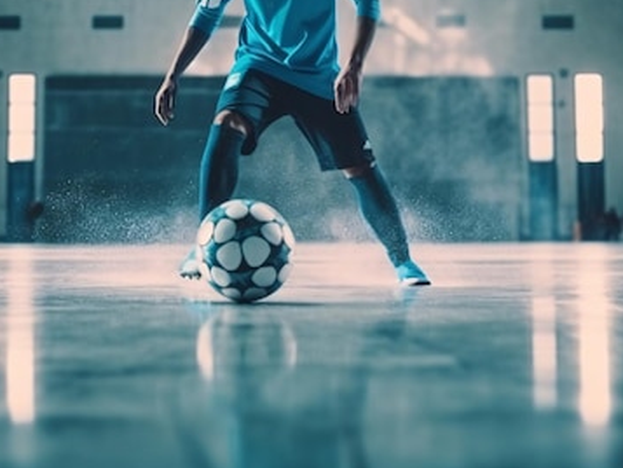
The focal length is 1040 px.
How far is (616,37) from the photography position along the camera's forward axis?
103 feet

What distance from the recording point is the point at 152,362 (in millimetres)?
1840

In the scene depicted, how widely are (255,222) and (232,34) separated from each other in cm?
2670

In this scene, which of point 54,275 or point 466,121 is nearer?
point 54,275

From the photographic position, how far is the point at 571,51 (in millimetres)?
31169

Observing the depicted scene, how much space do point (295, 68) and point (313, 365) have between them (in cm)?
303

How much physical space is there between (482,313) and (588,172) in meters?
29.2

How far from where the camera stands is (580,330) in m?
2.47

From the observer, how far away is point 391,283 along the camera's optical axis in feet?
16.5

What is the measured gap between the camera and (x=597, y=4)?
31351mm

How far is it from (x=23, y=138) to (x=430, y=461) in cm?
3066

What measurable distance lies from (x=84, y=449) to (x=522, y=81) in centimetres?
3086

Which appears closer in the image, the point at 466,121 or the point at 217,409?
the point at 217,409

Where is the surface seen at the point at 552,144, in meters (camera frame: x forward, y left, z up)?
(31.04, -7.16, 2.68)

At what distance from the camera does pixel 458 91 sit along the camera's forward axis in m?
30.6

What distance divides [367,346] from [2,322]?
3.63 ft

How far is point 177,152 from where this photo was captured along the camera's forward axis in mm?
29838

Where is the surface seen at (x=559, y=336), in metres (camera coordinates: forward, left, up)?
(2.34, -0.55, -0.23)

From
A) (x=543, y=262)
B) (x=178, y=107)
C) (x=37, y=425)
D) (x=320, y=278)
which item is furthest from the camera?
(x=178, y=107)

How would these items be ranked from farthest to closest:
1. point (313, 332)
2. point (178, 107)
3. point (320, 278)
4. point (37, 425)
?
point (178, 107), point (320, 278), point (313, 332), point (37, 425)

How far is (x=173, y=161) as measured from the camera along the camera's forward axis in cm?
2980

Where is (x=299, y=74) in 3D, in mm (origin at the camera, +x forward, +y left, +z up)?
(4679, 55, 725)

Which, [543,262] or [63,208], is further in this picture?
[63,208]
